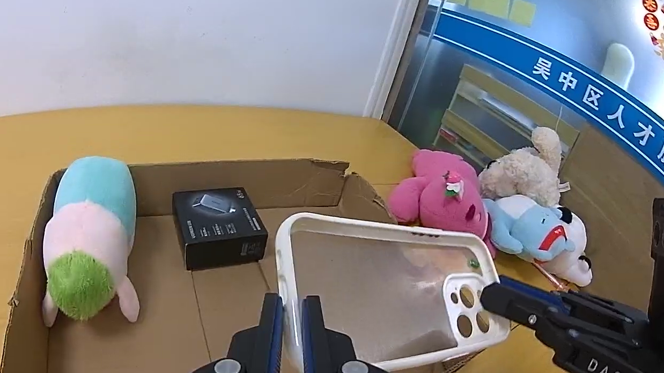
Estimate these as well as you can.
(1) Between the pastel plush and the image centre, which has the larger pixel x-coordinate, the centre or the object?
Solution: the centre
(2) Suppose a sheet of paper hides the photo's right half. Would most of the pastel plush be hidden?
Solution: no
